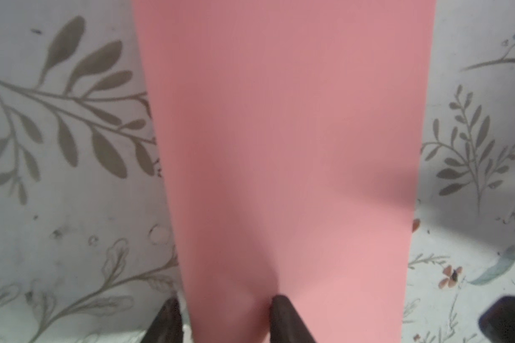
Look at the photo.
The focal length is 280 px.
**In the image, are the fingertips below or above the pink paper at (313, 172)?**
below

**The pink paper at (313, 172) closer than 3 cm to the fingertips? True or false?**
false

